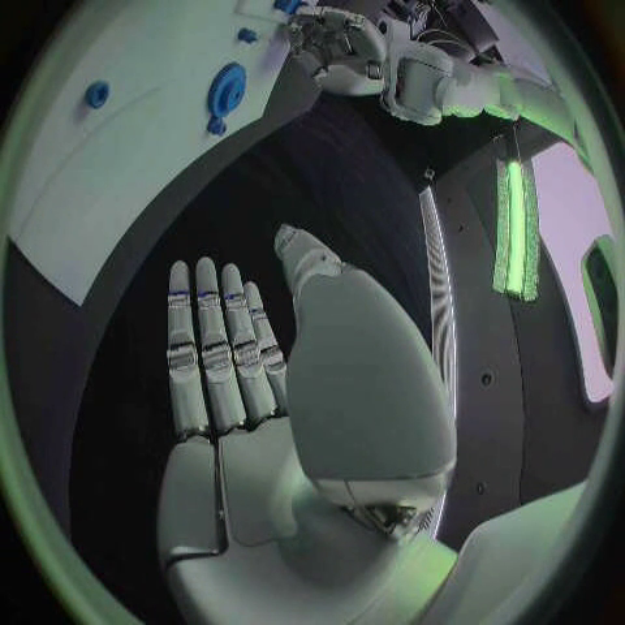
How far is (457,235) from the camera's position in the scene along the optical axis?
5.037 feet

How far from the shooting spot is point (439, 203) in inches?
74.47

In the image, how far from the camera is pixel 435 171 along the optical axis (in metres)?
1.908

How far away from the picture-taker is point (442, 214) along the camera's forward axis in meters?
1.823

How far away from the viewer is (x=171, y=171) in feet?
0.482
